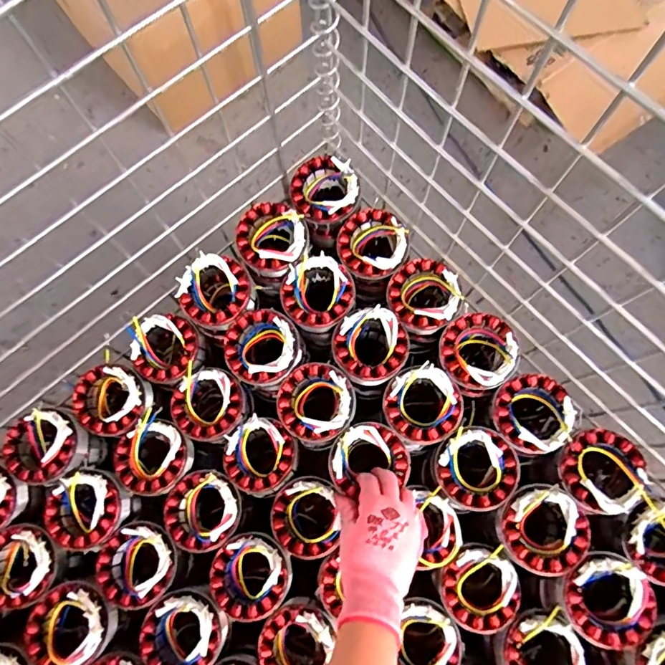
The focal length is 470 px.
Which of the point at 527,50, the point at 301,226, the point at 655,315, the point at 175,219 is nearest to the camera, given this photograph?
the point at 175,219

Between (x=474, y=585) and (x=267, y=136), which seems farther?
(x=474, y=585)

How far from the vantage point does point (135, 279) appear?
0.513 metres

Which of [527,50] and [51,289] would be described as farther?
[527,50]

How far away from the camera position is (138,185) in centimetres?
41.8

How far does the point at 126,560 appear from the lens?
54.4 cm

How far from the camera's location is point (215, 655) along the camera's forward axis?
506mm

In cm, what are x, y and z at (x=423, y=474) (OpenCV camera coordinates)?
(11.8, 18.2, 60.4)

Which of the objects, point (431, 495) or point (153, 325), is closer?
point (431, 495)

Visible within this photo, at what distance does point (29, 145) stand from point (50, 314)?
0.191m

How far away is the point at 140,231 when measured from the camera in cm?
46.2

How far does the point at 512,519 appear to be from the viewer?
0.494 metres

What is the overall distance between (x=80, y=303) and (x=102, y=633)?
35.9 cm

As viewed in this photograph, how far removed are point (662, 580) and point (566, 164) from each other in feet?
2.925

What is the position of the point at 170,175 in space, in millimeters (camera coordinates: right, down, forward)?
(-150, -146, 435)

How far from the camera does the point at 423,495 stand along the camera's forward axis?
0.537 m

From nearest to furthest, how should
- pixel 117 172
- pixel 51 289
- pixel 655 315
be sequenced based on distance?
pixel 117 172 → pixel 51 289 → pixel 655 315

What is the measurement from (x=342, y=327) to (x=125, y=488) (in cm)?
32.5

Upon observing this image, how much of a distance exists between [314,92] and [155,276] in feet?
0.874

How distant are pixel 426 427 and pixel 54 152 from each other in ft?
1.414

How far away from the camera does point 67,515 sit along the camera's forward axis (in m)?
0.547

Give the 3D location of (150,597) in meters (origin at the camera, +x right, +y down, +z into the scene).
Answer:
(-0.199, 0.290, 0.513)

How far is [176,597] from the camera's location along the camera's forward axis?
1.693ft
